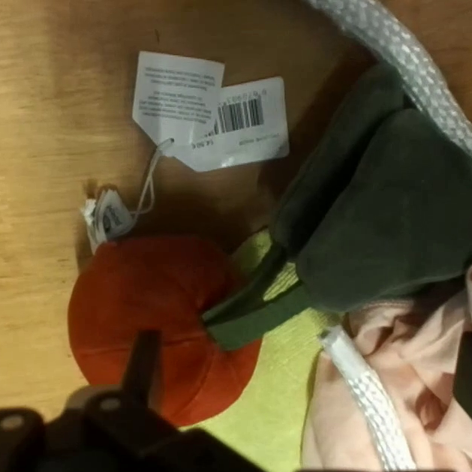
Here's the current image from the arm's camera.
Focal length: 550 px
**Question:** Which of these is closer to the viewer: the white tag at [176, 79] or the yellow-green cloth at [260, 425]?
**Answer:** The white tag.

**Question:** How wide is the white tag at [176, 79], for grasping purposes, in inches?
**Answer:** 1.3 in.

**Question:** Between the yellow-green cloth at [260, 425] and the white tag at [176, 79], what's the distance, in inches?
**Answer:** 6.7 in.

